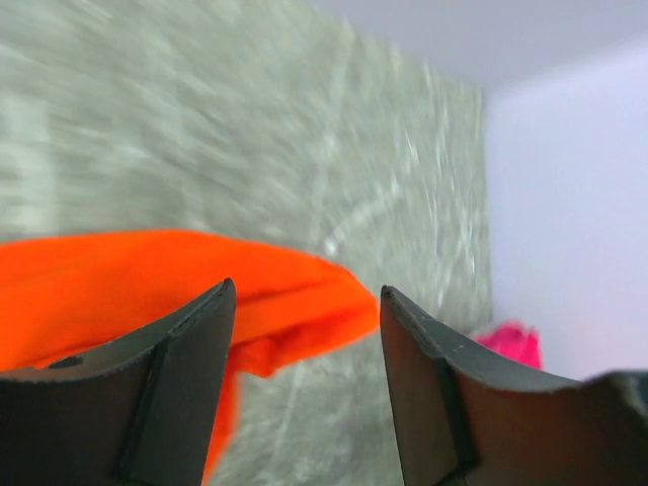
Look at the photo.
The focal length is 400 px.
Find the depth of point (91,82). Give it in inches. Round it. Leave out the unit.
11
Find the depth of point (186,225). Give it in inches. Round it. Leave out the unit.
13
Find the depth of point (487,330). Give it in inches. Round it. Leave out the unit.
26
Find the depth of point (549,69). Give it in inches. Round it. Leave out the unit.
24
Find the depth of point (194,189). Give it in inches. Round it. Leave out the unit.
13
